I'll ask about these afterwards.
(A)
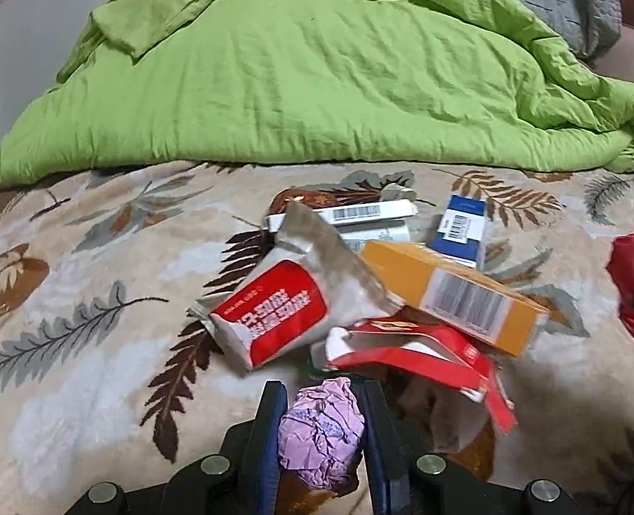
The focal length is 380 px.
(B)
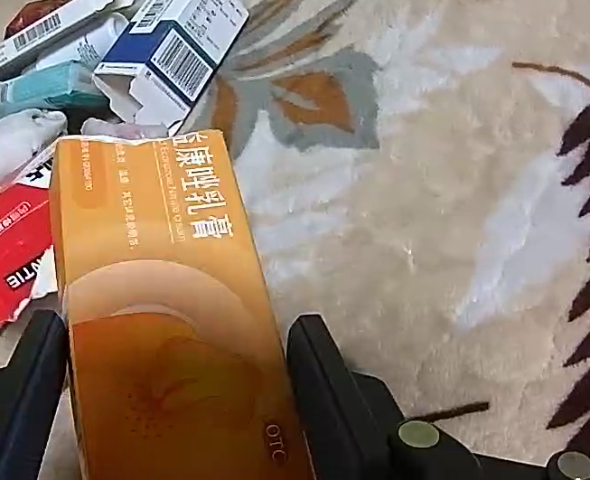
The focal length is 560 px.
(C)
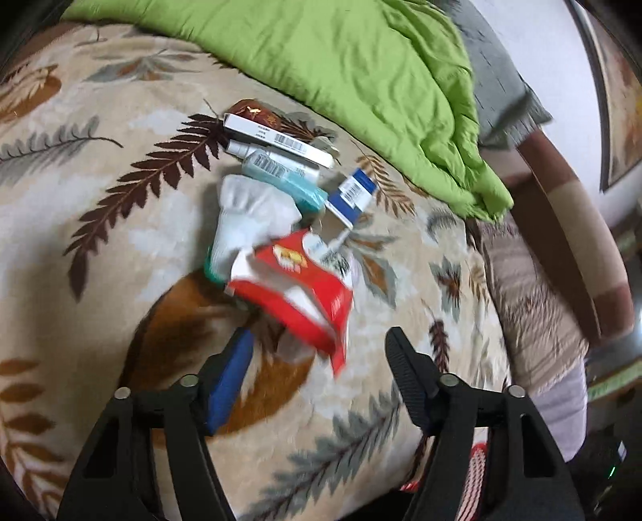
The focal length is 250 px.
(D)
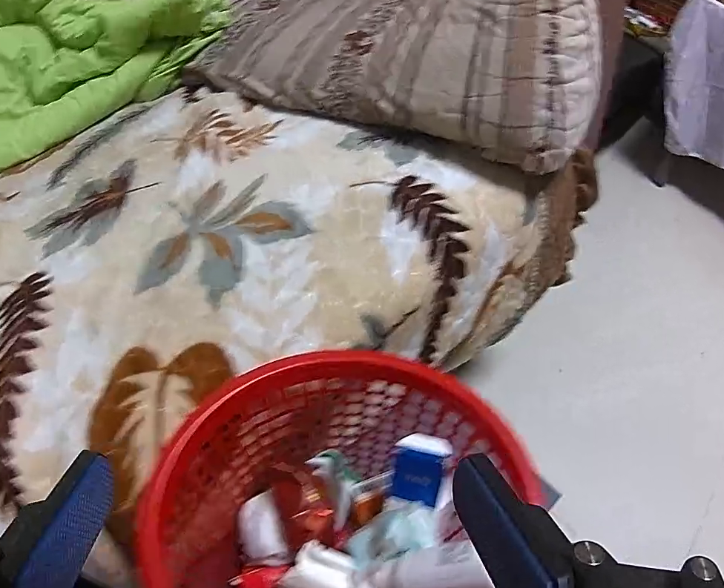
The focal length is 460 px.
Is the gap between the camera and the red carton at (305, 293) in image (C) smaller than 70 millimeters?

No.

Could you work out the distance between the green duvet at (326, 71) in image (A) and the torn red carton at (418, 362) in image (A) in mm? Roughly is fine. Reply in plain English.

I get 501 millimeters.

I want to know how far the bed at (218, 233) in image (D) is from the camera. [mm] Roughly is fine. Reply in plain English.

Looks like 366 millimeters.

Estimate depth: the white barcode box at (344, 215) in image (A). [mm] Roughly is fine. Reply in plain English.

286 millimeters, roughly.

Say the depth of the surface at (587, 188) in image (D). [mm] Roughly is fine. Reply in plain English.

Around 534 millimeters.

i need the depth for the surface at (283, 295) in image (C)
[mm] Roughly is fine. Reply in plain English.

It's roughly 127 millimeters from the lens.

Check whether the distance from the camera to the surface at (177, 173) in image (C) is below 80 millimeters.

No.

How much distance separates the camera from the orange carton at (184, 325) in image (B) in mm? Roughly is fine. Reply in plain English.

It's roughly 118 millimeters from the lens.

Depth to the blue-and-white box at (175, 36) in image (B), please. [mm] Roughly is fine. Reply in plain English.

The camera is 247 millimeters from the blue-and-white box at (175, 36) in image (B).

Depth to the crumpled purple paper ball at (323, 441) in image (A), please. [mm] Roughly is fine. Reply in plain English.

I'd estimate 88 millimeters.

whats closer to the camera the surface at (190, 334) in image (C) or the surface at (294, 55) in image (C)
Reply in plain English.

The surface at (190, 334) in image (C), I think.

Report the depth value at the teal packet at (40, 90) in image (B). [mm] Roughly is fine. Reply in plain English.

It's roughly 247 millimeters from the lens.

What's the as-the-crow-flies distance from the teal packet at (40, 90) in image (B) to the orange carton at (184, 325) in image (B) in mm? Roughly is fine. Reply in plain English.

About 188 millimeters.

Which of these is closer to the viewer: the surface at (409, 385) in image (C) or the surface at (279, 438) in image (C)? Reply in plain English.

The surface at (409, 385) in image (C) is closer.

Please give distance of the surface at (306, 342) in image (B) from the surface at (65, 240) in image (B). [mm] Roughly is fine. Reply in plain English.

Looks like 59 millimeters.

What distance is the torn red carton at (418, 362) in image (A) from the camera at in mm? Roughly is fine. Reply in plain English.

The torn red carton at (418, 362) in image (A) sits about 133 millimeters away.

